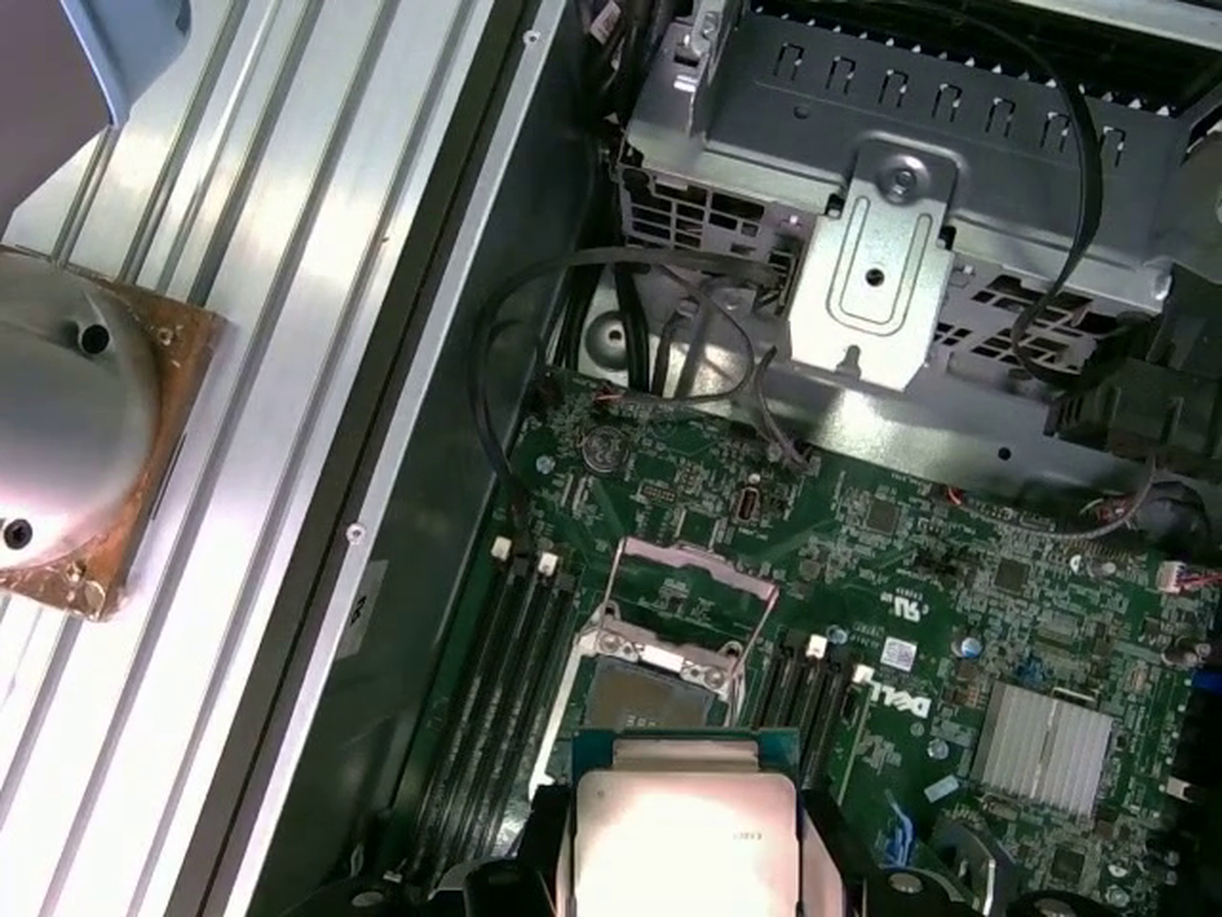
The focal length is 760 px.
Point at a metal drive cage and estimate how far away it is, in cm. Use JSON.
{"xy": [867, 287], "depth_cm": 23.5}
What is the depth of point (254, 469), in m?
0.279
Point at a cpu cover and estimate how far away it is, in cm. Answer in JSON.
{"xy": [688, 574], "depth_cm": 32.8}
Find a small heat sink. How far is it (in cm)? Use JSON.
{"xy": [1039, 746], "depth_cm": 31.2}
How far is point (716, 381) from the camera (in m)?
0.337
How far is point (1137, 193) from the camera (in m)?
0.238
